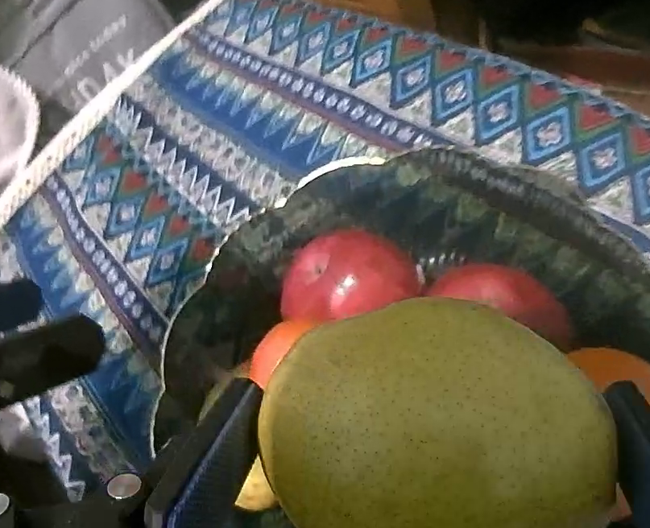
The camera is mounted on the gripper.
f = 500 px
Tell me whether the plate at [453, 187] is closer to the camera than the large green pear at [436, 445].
no

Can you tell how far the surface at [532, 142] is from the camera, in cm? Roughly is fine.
27 cm

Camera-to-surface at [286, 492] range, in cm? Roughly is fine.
10 cm

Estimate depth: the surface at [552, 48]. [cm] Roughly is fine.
62 cm

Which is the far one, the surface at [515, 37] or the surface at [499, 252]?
the surface at [515, 37]

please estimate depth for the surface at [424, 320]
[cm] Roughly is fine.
10 cm

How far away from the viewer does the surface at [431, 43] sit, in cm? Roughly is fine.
33 cm

